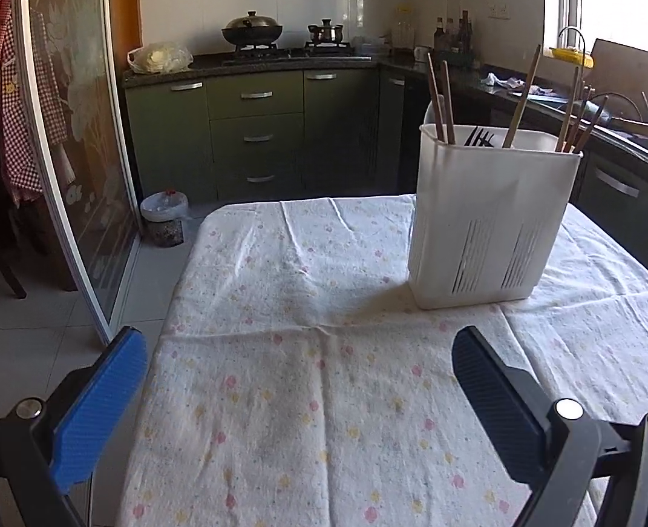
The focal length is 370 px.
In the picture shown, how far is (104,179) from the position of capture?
1270 millimetres

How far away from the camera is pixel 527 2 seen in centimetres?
120.4

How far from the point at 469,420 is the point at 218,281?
264mm

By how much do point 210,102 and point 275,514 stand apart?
1.74m

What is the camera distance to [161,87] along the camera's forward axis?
146.8 centimetres

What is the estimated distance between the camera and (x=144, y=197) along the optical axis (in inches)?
69.29

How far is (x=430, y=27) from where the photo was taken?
1856 mm

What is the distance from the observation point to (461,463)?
0.696ft

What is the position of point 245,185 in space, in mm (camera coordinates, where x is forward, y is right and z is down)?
(1892, -408, -408)

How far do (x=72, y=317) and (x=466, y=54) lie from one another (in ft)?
7.32

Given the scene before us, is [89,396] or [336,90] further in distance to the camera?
[336,90]

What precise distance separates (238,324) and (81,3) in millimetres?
1386

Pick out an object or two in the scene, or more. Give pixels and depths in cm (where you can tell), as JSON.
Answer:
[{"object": "wok", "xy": [252, 31], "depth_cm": 156.8}, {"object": "long wooden handle", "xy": [523, 98], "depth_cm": 25.6}, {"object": "white plastic utensil holder", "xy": [490, 213], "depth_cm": 27.7}, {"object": "flowered tablecloth", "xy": [302, 407], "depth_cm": 25.3}, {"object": "glass sliding door", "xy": [72, 74]}]

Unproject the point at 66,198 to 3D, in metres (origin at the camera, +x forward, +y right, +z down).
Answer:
(0.908, -0.768, -0.179)

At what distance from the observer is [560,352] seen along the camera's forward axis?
11.17 inches

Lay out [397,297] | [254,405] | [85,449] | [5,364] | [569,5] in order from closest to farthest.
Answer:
[85,449], [254,405], [397,297], [5,364], [569,5]

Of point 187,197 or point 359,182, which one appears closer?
point 187,197

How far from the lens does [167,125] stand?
1.58 meters
